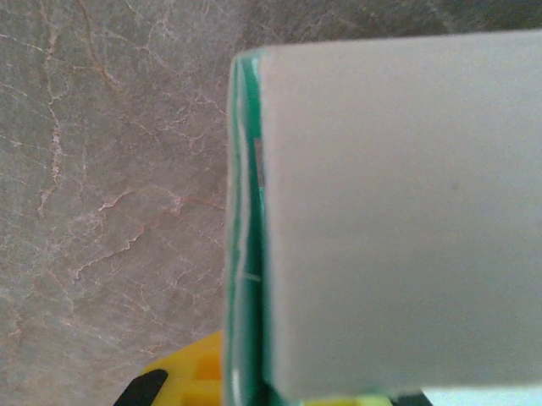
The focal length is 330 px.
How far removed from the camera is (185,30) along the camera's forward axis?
101 millimetres

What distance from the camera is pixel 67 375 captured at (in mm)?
290

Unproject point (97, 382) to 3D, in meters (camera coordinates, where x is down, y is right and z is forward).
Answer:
(0.159, -0.150, 0.294)

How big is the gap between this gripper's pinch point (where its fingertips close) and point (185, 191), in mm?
72

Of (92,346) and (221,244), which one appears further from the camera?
(92,346)

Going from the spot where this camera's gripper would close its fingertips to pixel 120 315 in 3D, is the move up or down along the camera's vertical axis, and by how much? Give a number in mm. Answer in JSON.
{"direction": "down", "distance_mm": 38}

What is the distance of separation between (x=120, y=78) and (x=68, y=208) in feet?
0.251

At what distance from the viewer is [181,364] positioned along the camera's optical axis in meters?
0.067

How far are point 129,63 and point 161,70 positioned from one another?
0.011 metres

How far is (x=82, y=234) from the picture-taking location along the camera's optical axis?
16.7 centimetres

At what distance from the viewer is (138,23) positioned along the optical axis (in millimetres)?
101

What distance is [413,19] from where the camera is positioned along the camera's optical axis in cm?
9.2

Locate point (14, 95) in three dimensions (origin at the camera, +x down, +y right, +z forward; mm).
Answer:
(-40, -93, 122)

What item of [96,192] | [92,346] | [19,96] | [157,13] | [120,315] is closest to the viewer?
[157,13]

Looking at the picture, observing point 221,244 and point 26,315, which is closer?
point 221,244

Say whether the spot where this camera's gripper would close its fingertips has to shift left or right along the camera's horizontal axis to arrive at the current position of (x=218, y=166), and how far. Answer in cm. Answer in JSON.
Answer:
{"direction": "left", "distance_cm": 2.0}

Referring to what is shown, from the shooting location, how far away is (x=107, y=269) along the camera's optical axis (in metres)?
0.183

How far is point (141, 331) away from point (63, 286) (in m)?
0.058

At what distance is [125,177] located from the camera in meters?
0.140

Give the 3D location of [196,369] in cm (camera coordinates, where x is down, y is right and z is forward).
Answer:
(3.5, -1.5, 7.0)

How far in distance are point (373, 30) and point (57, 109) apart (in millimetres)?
114

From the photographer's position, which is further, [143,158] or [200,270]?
[200,270]

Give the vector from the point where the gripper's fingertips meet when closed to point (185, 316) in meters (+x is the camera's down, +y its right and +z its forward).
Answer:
(0.035, -0.051, 0.111)

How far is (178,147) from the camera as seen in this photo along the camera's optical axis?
12.8cm

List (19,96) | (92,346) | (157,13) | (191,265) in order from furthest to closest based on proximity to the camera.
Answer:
(92,346)
(191,265)
(19,96)
(157,13)

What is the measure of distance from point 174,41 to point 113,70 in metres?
0.025
